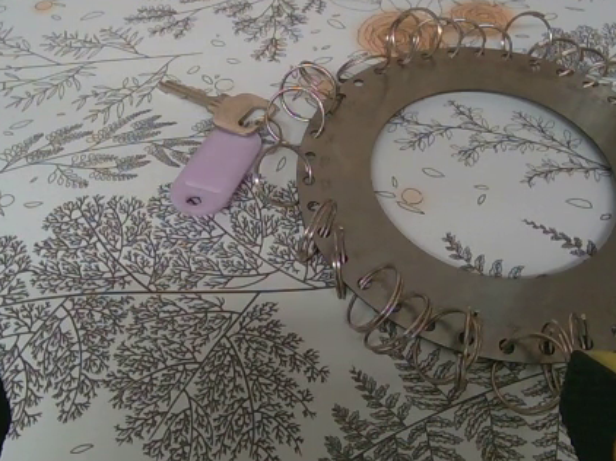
<question>Still short of the key at pixel (232, 110) after the jaws advance 3.7 in straight ahead? (yes/no)</question>
<answer>Yes</answer>
<question>Still short of the pale purple tag at pixel (212, 174) after the jaws advance 3 in straight ahead? (yes/no)</question>
<answer>Yes</answer>
<question>Does the direction the gripper faces take it within 2 in of the key at pixel (232, 110)? (yes/no)</question>
<answer>Yes</answer>
